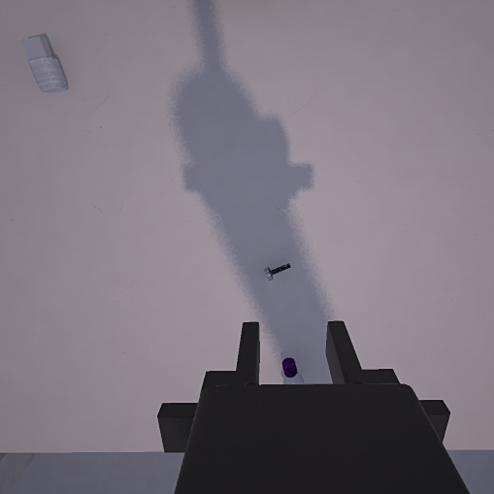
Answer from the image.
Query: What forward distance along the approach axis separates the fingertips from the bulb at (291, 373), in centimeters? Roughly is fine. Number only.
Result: 12
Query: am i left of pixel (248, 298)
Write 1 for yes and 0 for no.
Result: 0
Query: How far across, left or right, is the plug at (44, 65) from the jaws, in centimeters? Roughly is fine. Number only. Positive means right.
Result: -17
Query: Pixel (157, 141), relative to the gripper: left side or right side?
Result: left
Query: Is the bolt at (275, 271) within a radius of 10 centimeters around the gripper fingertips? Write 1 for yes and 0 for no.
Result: 0
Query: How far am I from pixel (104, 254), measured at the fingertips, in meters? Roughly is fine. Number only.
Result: 0.21
